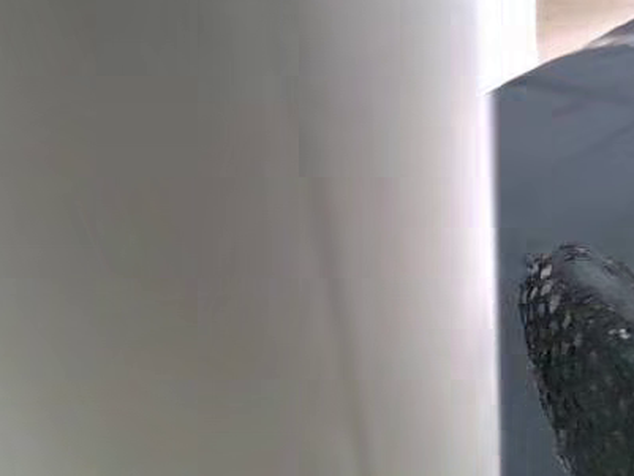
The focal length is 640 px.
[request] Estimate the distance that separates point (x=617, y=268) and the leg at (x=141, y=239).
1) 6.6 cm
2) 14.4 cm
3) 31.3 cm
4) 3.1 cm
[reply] 1
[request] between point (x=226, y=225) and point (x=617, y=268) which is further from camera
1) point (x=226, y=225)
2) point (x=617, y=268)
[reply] 2
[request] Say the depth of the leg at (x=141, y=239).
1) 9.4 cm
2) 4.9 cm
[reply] 2
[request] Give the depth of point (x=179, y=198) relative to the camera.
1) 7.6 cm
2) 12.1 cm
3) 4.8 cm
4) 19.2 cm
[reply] 3
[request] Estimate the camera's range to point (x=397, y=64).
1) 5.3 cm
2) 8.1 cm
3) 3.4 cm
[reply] 1
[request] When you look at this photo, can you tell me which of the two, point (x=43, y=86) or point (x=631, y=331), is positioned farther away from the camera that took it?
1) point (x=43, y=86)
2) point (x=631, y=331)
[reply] 2
